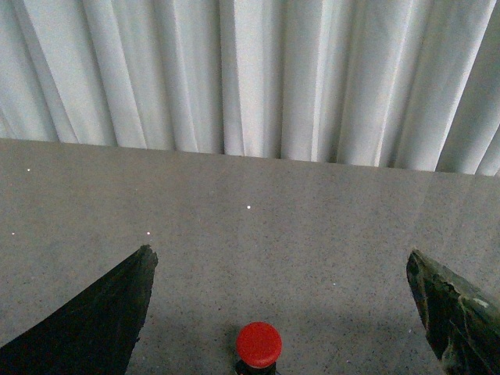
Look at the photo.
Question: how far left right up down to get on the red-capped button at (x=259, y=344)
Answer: Approximately 0.001 m to the left and 0.166 m down.

